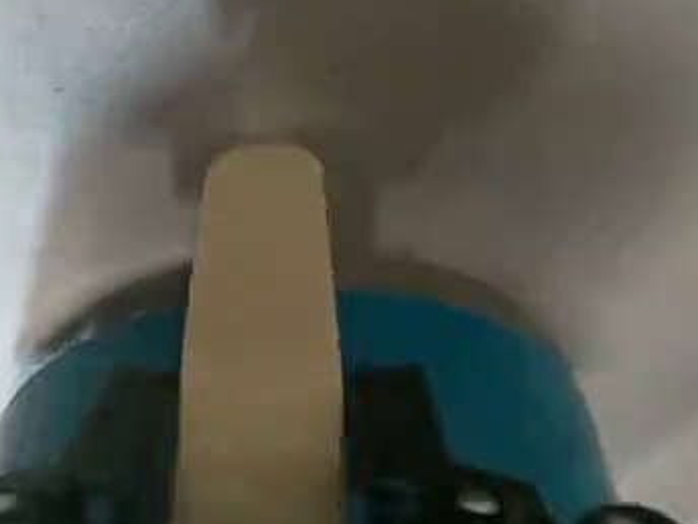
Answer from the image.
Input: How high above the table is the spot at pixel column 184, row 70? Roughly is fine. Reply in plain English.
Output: Relative to the table, the height of the spot at pixel column 184, row 70 is 0mm.
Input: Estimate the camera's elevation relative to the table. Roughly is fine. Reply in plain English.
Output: The lens's height over the table is 161mm.
